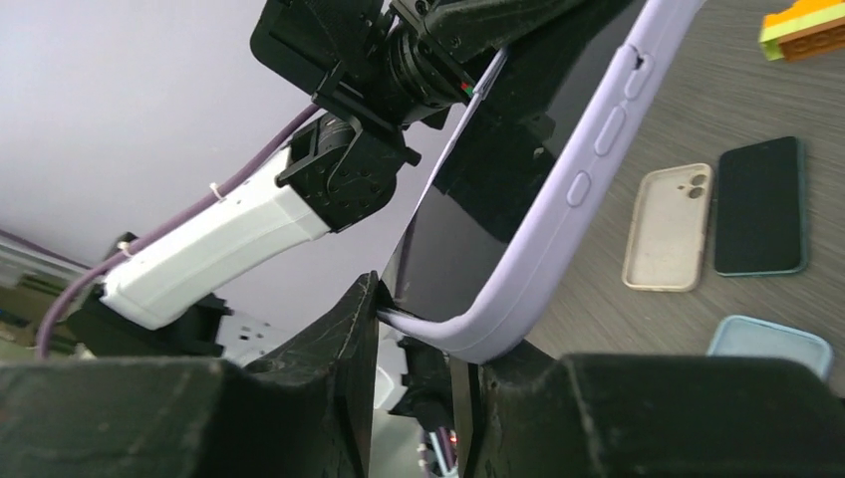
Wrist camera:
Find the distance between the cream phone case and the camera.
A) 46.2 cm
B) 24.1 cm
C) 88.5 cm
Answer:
A
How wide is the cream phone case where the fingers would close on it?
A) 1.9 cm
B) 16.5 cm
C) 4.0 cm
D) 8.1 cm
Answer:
D
